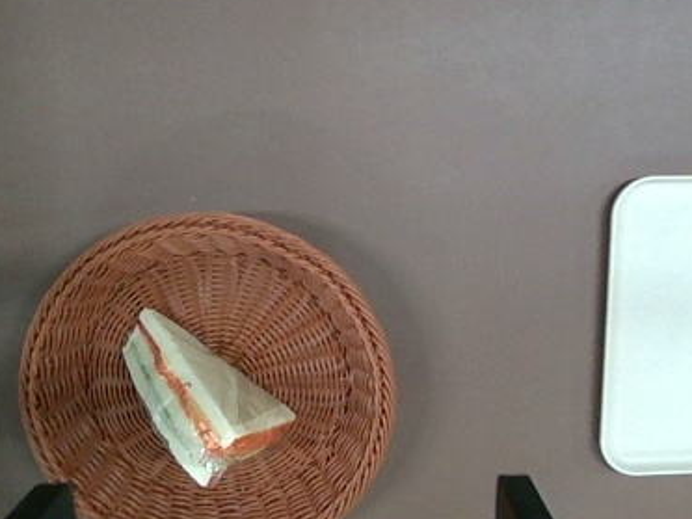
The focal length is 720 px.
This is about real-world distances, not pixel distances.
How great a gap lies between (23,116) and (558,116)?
0.432m

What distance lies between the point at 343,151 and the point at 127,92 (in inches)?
7.01

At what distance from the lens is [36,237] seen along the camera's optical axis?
0.604 m

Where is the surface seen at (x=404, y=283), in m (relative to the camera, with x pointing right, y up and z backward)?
(0.050, -0.020, -0.609)

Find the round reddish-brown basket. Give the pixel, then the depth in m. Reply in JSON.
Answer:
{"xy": [322, 333], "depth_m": 0.602}

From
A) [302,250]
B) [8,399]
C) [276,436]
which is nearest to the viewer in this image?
[302,250]

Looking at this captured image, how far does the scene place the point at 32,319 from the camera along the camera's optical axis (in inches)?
24.30

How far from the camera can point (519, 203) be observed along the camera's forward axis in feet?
1.953

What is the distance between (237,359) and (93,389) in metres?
0.125

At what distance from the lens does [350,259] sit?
1.986 ft

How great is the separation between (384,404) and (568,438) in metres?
0.184

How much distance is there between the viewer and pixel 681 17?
56.5cm

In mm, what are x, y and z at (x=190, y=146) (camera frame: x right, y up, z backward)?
(-125, 92, -589)

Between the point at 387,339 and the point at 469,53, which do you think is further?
the point at 387,339

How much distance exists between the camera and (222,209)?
23.54 inches

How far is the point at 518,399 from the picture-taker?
0.627 m

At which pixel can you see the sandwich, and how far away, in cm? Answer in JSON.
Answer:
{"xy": [207, 399], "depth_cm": 51.9}

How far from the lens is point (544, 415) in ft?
2.066

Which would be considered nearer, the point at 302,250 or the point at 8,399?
the point at 302,250
